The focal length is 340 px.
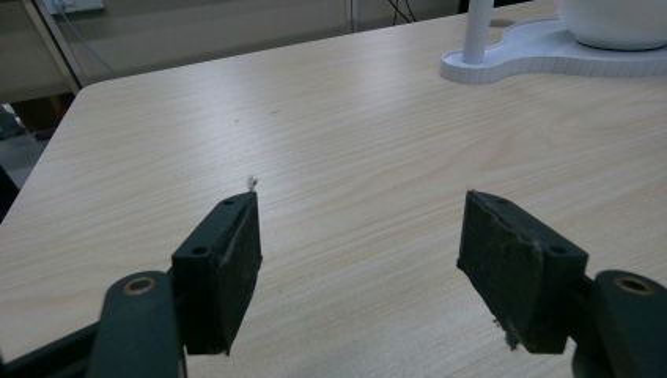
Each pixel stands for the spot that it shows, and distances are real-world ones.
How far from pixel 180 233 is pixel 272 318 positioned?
7.9 cm

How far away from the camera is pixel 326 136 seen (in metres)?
0.277

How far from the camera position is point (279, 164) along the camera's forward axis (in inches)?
9.56

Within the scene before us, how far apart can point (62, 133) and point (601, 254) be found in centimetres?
39.7

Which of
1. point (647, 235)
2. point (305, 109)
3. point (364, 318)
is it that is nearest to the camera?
point (364, 318)

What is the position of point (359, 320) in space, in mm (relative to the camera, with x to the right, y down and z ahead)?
(11, 55, 143)

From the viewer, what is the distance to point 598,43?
0.342m

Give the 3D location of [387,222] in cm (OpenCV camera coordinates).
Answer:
(3.0, 1.9, 19.2)

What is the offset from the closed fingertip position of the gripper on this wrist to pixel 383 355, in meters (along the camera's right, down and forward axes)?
(0.009, 0.056, 0.018)

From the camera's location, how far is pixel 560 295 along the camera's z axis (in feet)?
0.220

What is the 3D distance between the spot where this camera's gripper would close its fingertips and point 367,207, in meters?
0.091

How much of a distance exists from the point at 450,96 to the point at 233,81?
9.36 inches

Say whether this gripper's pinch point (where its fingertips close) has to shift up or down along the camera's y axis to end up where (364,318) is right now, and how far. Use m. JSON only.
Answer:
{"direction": "down", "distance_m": 0.047}

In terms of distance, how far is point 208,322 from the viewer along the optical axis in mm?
69

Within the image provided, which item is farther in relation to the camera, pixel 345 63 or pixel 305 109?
pixel 345 63

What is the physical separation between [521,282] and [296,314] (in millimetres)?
98

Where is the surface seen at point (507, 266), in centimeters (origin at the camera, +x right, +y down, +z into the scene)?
(4.0, 1.8, 7.8)

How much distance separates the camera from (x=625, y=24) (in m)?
0.304

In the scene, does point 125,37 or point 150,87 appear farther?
point 125,37

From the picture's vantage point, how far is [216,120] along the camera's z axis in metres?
0.304

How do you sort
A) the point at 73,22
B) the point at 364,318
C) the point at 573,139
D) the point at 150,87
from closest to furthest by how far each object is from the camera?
the point at 364,318
the point at 573,139
the point at 150,87
the point at 73,22

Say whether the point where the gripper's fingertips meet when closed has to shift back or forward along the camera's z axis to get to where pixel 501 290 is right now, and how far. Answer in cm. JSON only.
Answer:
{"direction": "back", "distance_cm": 3.3}

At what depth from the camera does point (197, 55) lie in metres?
1.473

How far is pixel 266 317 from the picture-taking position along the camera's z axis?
145mm

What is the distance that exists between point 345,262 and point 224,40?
154.6cm

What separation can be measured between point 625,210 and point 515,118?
12.5 cm

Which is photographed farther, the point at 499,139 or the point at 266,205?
the point at 499,139
